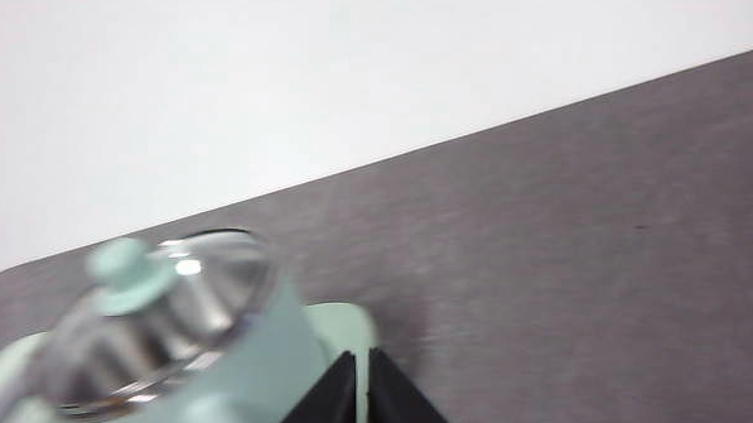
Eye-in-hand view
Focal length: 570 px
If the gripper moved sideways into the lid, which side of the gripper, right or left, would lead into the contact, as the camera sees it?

left

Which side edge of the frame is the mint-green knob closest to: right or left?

left

